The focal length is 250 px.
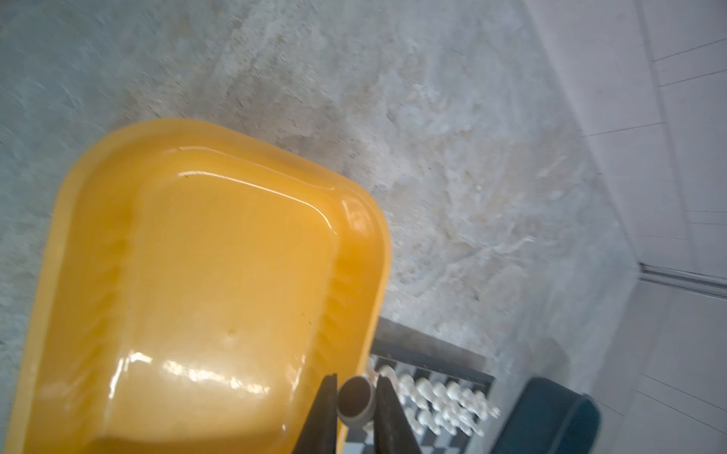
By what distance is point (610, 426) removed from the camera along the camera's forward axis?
57.7 centimetres

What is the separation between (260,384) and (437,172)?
250mm

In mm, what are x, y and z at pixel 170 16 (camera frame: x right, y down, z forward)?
(-108, -127, 153)

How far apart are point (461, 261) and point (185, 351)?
0.935 ft

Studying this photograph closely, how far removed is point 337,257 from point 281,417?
5.60 inches

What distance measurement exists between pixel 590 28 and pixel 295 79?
14.18 inches

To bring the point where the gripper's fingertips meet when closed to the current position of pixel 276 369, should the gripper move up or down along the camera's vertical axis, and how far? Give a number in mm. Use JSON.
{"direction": "down", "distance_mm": 51}

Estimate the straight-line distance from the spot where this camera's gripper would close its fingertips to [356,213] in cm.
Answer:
10.9

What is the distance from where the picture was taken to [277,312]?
21.0 centimetres

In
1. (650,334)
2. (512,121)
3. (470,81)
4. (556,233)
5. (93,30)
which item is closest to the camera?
(93,30)

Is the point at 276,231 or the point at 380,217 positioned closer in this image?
the point at 380,217

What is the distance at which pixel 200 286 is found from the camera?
0.180 meters

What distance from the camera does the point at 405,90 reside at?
234 millimetres

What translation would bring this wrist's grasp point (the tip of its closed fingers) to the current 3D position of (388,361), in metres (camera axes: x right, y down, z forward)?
(0.038, 0.060, 0.156)

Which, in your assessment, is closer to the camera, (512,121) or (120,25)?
(120,25)

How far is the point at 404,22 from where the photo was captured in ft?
0.730

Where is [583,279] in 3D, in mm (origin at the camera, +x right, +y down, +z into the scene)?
(424, 63, 461)

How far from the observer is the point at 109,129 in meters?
0.149

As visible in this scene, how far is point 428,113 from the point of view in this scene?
249mm

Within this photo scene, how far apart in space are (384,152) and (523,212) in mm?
236

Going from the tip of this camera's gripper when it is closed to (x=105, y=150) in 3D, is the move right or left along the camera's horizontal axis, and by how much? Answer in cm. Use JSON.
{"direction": "left", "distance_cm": 9.8}

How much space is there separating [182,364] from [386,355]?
17.0 centimetres

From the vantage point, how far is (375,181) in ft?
0.770

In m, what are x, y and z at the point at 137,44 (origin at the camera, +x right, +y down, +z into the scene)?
(-0.125, -0.108, 0.149)

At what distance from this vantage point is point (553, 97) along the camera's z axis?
336 millimetres

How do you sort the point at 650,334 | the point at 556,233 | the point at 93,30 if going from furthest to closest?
the point at 650,334 > the point at 556,233 > the point at 93,30

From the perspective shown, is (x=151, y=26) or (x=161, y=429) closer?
(x=151, y=26)
